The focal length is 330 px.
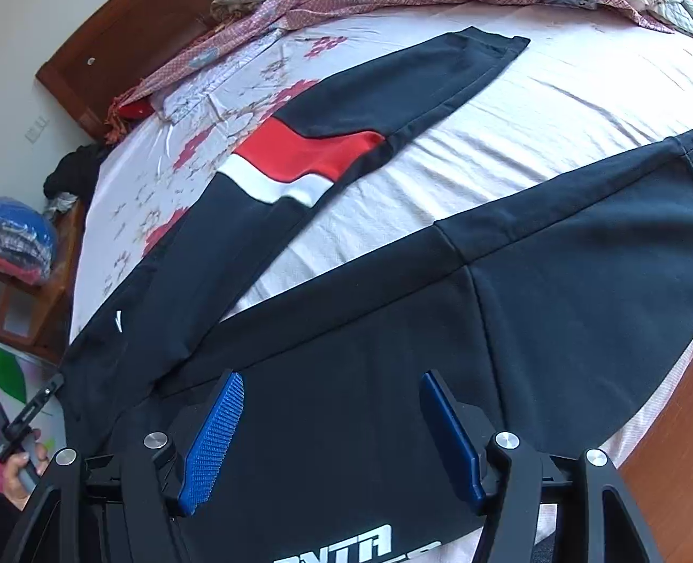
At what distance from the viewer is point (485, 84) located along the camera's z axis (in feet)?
1.044

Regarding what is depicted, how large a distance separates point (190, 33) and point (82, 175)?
92.0cm

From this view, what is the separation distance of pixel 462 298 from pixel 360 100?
27.5cm

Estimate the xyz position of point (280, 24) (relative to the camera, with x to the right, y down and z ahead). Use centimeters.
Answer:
(-18.9, -78.6, 76.5)

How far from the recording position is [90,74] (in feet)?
3.434

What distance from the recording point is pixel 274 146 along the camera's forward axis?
0.361 m

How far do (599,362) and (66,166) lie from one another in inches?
74.75

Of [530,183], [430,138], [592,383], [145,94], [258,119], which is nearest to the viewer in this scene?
[592,383]

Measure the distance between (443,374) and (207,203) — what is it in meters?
0.298

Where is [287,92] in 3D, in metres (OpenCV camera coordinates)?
(-0.101, -0.339, 0.513)

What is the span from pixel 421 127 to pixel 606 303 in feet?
0.799

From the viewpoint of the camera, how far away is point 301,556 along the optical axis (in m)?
0.166

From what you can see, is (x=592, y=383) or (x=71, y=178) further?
(x=71, y=178)

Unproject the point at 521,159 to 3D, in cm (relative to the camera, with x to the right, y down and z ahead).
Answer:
(15.9, -11.1, 25.4)

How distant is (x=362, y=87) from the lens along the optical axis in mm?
371

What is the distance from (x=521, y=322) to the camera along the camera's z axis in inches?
7.46

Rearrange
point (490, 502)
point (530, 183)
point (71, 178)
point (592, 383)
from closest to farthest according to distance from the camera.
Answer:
point (490, 502), point (592, 383), point (530, 183), point (71, 178)

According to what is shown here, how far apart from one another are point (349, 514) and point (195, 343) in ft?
0.696

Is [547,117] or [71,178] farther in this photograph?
[71,178]

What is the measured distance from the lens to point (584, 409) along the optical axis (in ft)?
0.492

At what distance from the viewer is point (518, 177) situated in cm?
24.6

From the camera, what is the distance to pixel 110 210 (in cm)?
64.7

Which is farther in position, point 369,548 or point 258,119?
point 258,119
